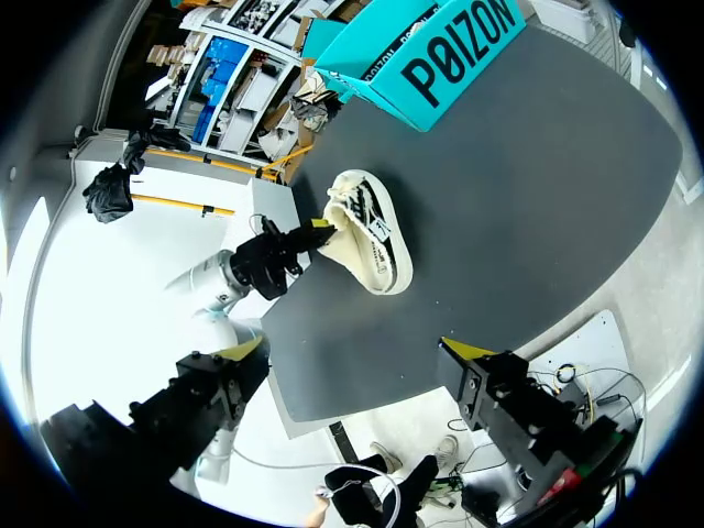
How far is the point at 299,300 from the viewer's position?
0.598 meters

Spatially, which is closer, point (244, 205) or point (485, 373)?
point (485, 373)

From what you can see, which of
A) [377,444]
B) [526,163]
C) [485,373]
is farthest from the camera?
[377,444]

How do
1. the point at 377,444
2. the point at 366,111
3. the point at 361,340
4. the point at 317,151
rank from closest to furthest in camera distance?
the point at 361,340
the point at 366,111
the point at 317,151
the point at 377,444

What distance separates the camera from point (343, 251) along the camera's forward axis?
1.271 feet

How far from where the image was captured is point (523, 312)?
9.26 inches

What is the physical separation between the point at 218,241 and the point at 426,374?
1.916 metres

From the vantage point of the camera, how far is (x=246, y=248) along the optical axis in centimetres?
35.1

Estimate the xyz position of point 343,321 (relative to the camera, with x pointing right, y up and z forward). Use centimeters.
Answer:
(-2.1, -12.3, 47.1)

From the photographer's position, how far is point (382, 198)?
39.0 centimetres

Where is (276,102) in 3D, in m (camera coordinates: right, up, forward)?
(-0.898, 1.852, 2.115)

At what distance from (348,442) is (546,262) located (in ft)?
6.257

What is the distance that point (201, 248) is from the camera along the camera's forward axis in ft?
5.206

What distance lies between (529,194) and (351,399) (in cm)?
49.7

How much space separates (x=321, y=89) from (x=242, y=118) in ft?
2.844

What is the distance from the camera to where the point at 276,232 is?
356 millimetres

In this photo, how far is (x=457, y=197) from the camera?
31.8cm

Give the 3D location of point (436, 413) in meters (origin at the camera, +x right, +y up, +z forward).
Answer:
(0.453, -0.831, 1.021)

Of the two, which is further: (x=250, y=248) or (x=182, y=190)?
(x=182, y=190)

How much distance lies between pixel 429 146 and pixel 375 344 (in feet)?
1.212

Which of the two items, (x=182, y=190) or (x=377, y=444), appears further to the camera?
(x=182, y=190)

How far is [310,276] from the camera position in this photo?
571mm

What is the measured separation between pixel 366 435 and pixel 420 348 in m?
1.493
